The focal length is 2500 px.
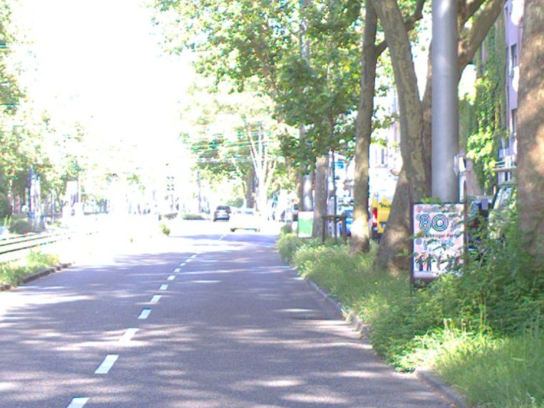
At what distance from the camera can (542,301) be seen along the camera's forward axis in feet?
74.5

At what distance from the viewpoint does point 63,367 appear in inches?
936

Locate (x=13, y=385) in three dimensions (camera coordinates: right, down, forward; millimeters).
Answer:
(-2238, 1555, 21542)

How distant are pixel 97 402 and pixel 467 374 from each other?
120 inches

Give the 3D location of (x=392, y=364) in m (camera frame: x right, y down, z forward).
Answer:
(1.17, 1.56, 24.33)

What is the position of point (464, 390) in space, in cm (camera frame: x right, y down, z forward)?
(153, 147, 1982)

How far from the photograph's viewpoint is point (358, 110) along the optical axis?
68.9m

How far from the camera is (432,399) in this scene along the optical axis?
777 inches

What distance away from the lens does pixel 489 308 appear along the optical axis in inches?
894

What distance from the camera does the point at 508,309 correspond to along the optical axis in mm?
22828

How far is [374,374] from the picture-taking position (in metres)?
23.3

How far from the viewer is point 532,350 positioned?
1972 centimetres

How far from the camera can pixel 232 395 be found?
20234mm
